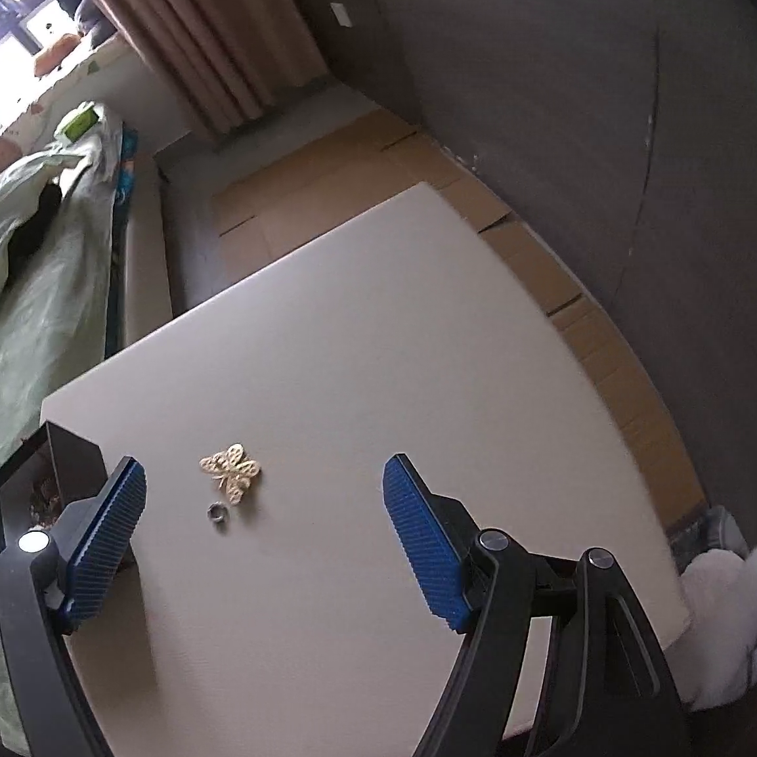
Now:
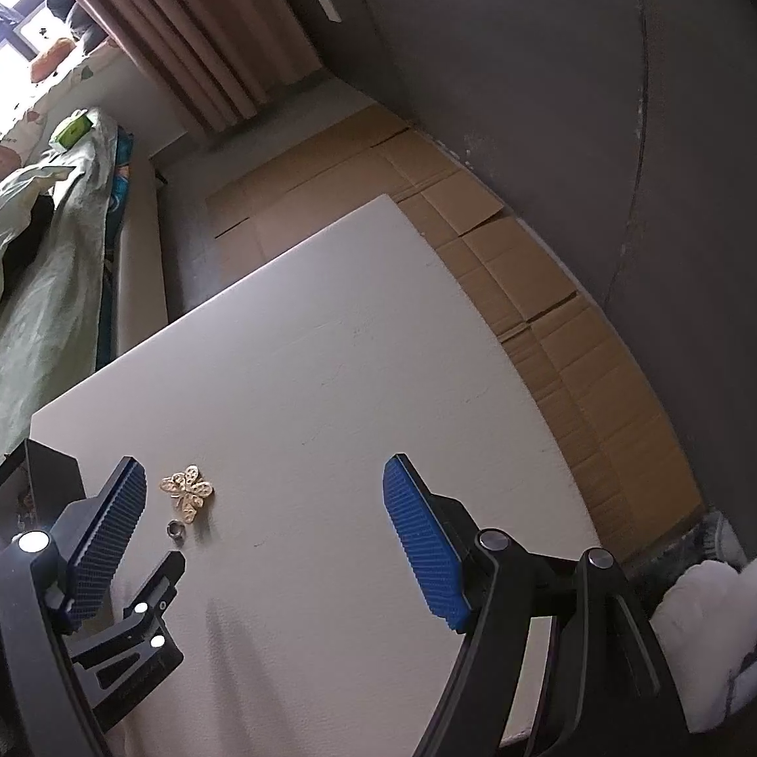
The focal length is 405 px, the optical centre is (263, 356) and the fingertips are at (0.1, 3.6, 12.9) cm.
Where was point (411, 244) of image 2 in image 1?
[457, 227]
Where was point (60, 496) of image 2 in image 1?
[83, 483]
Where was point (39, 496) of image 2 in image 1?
[63, 481]
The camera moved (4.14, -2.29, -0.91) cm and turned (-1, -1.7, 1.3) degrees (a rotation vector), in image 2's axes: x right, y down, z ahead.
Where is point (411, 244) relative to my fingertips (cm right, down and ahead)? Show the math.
Same point in image 1: (457, 227)
Lens distortion: too large to triangulate
Estimated depth ≈ 26.3 cm
Right of the camera ≈ 10.4 cm
Down from the camera ≈ -7.9 cm
Offset = (right, down, depth) - fingertips = (10.4, -7.9, 26.3) - (0.1, 3.6, 12.9) = (10.3, -11.5, 13.4) cm
If I closed now, would that point be between the fingertips? no
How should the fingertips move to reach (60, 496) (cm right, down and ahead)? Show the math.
Same point in image 1: (83, 483)
Lens distortion: too large to triangulate
Estimated depth ≈ 28.8 cm
Right of the camera ≈ -16.6 cm
Down from the camera ≈ 11.4 cm
Offset = (right, down, depth) - fingertips = (-16.6, 11.4, 28.8) - (0.1, 3.6, 12.9) = (-16.7, 7.8, 15.9) cm
If I closed now, would that point be between the fingertips? no
